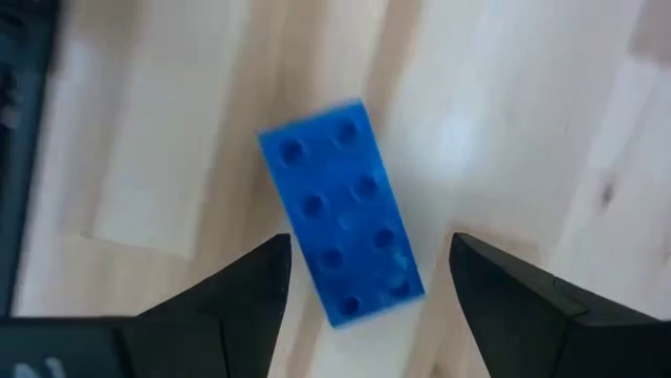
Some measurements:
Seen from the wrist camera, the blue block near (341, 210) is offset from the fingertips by 0.010 m to the left.
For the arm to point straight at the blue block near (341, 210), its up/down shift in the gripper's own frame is 0.017 m up.
